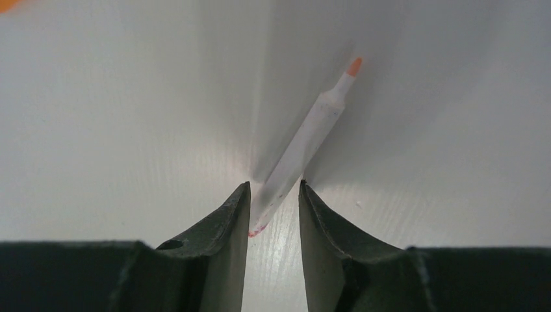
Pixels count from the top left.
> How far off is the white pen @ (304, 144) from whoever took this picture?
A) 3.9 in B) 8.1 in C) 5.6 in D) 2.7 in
C) 5.6 in
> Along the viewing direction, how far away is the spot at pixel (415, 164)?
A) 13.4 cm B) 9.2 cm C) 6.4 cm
A) 13.4 cm
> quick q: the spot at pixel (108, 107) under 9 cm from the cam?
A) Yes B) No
B) No
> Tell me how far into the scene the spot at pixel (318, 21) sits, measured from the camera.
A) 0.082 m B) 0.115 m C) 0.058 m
B) 0.115 m
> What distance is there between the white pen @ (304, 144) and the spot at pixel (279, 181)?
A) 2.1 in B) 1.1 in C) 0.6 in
B) 1.1 in
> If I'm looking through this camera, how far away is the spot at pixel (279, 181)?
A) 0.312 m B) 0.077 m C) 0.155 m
C) 0.155 m
